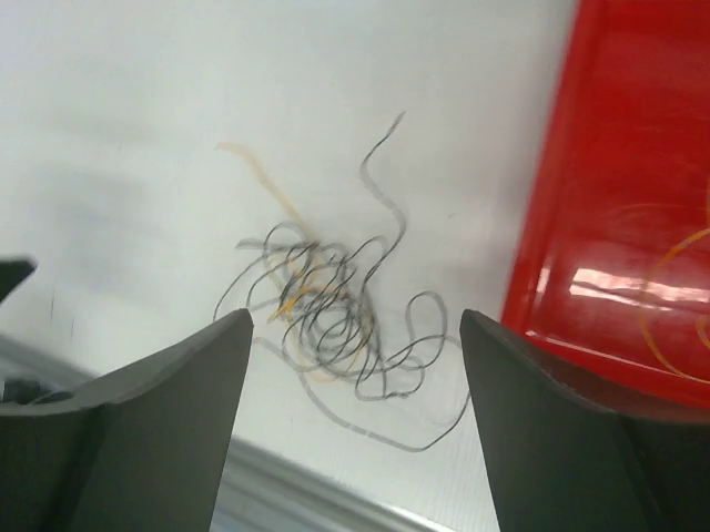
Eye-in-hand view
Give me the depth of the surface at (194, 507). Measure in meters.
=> approximately 0.098 m
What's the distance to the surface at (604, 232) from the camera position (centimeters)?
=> approximately 31.6 cm
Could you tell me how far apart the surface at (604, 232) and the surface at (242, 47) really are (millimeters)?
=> approximately 371 mm
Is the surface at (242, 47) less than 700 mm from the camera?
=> yes
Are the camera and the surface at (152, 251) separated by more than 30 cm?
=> yes
